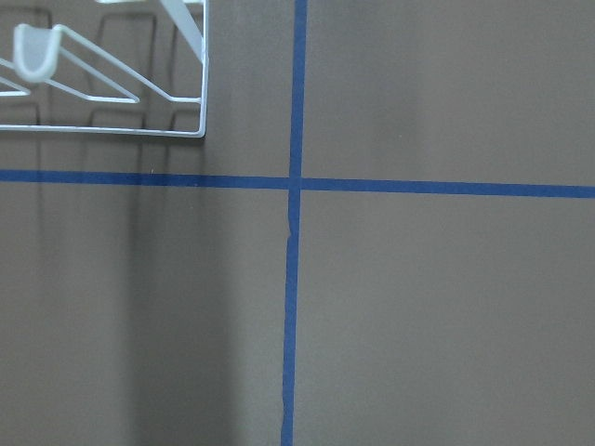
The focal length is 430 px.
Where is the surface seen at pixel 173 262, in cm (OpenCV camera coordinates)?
(-10.3, 3.4, 35.2)

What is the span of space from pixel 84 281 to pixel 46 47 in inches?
8.34

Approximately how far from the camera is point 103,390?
1.160ft

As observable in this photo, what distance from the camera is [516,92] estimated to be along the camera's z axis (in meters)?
0.352

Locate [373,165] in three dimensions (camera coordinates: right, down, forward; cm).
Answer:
(6.1, -4.6, 35.2)

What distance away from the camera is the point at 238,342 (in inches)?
13.97

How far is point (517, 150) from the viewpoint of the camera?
0.354m

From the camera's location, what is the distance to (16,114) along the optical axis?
0.346 m

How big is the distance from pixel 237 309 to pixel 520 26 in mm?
329

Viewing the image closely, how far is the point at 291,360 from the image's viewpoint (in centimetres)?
35.6

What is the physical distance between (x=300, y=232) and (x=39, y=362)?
0.787 feet

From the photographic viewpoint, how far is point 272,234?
1.158ft

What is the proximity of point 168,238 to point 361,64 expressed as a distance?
0.212 m

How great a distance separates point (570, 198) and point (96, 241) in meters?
0.392

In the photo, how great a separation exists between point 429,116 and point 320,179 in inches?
4.08

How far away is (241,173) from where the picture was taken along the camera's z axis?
0.351 metres

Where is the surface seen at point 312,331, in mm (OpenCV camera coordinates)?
(12, 91, 356)

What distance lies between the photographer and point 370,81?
351 mm
